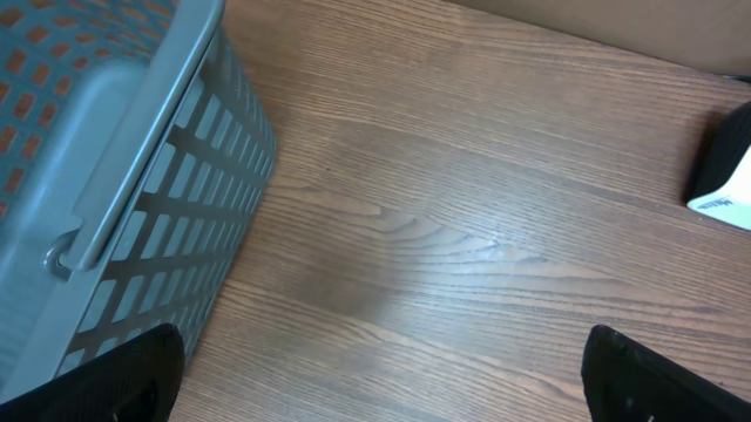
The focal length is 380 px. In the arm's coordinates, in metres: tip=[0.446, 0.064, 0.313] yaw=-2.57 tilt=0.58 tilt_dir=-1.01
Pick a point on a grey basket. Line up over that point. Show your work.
Grey basket: at (139, 144)
Going straight down, the gripper lands at: (374, 278)
Offset right in the image: about -0.095 m
Offset up in the image: about 0.066 m
Image right, in the arm's axes = (cos(yaw), sin(yaw)) = (cos(-2.57), sin(-2.57)) = (-0.841, -0.541)
Image up, in the arm's axes = (-sin(yaw), cos(yaw)) = (0.541, -0.841)
Move = offset right * image right + offset up * image up = -0.095 * (-0.841, -0.541) + 0.066 * (0.541, -0.841) = (0.116, -0.004) m
Goal = tip + move = (0.446, 0.064) + (0.116, -0.004) = (0.562, 0.060) m
Length of the move = sqrt(0.116^2 + (-0.004)^2) = 0.116 m
Lined up before moving (within 0.02 m)? 0.116 >= 0.02, so no
